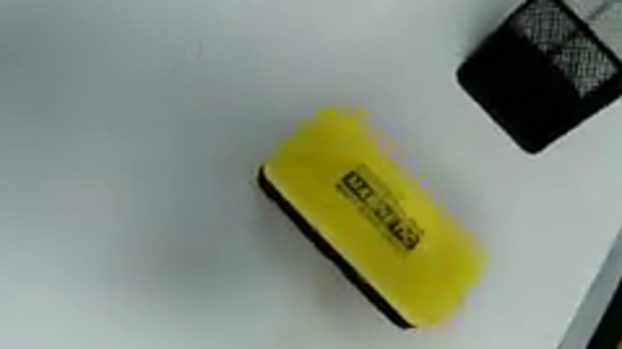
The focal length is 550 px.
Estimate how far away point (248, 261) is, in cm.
24.8
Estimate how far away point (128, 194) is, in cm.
23.9
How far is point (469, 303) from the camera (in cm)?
27.8
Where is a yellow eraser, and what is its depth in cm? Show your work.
Position in the image: (337, 183)
Opposite edges: (294, 132), (454, 307)
Size in the image = √((454 - 294)² + (307 - 132)²) = 237 px
Actual size ≈ 11.1 cm
Depth = focal length · actual size / size in the image = 550 · 11.1 / 237 = 25.8 cm
